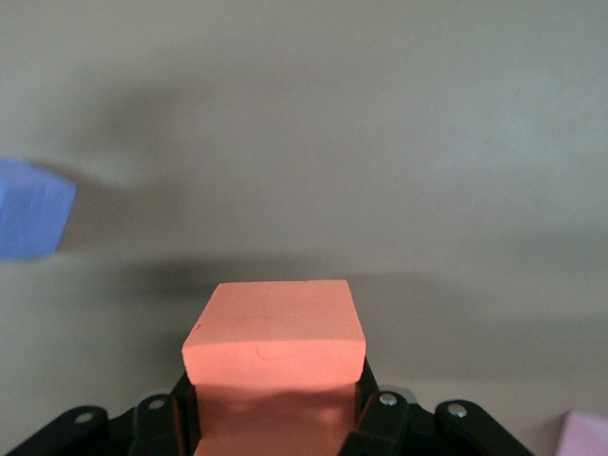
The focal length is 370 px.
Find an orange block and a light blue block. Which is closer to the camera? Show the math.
Orange block: at (273, 351), depth ≈ 12.5 cm
Light blue block: at (36, 197), depth ≈ 25.0 cm
Compare the depths: 12.5 < 25.0
Answer: orange block
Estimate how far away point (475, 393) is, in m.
0.256
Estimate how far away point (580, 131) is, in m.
0.235
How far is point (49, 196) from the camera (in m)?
0.262
